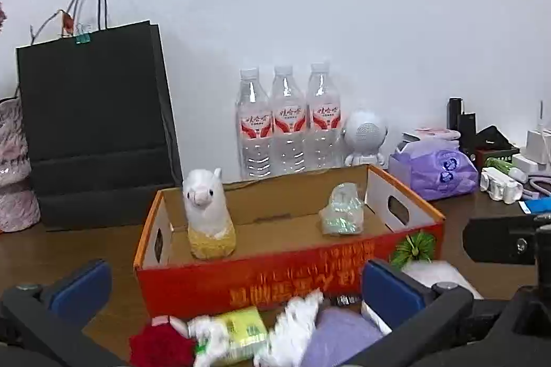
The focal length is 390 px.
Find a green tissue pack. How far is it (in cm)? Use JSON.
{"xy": [242, 331], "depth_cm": 32.5}
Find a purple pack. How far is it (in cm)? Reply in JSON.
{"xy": [434, 170], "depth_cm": 57.7}
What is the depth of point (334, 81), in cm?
70.8
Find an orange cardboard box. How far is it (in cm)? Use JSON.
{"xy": [291, 279], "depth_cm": 37.0}
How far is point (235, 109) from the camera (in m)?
0.71
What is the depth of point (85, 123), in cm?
59.3
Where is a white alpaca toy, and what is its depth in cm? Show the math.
Position in the image: (206, 213)
Edge pixels: (185, 216), (228, 212)
Span in pixels = sqrt((228 - 185)**2 + (216 - 212)**2) = 43 px
True span ~ 5.2 cm
Distance = focal length * true span / span in pixels = 390 * 5.2 / 43 = 47.2 cm
